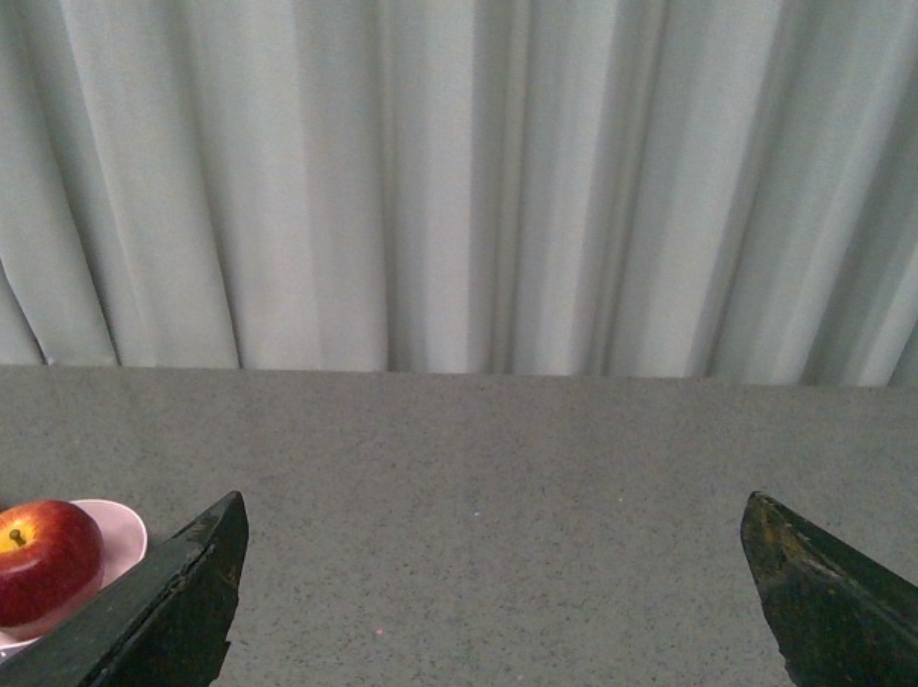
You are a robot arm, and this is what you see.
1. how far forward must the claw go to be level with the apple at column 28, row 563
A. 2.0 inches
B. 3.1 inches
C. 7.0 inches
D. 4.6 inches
C
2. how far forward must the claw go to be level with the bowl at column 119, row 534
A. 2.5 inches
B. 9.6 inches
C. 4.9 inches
B
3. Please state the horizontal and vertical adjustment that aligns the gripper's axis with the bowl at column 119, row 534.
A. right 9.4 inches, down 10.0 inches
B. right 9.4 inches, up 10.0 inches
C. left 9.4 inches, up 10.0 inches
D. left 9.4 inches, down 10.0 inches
D
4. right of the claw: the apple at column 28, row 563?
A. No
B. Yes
A
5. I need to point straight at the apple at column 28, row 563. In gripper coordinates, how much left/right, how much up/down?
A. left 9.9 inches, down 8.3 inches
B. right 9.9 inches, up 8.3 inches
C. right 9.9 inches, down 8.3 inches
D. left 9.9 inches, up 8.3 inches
A
